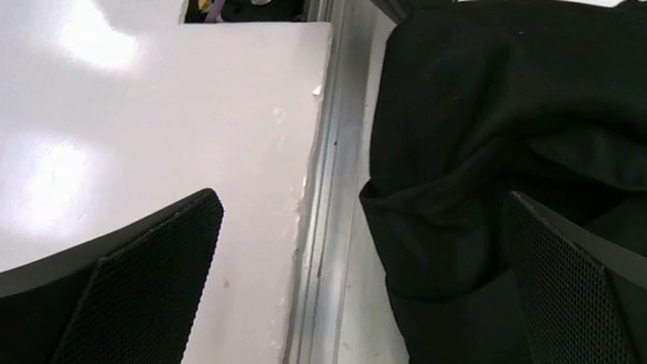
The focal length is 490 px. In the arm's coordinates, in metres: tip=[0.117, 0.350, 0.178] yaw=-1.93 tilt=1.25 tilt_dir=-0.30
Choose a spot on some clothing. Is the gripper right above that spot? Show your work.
Clothing: pixel (630, 117)
Where the gripper would land: (393, 241)
Gap right in the picture ≈ 0.105 m
Gap up in the picture ≈ 0.050 m
Picture right, in the arm's axes = (cos(yaw), sin(yaw)) = (cos(-1.93), sin(-1.93)) = (-0.352, -0.936)
Picture up, in the arm's axes = (-sin(yaw), cos(yaw)) = (0.936, -0.352)
Move = gap right · picture right + gap up · picture up = 0.105 · (-0.352, -0.936) + 0.050 · (0.936, -0.352) = (0.010, -0.116) m
Goal = tip + move = (0.117, 0.350) + (0.010, -0.116) = (0.127, 0.234) m
Distance to move = √(0.010² + (-0.116)²) = 0.116 m
Lined up (within 0.02 m)? 0.116 ≥ 0.02, so no
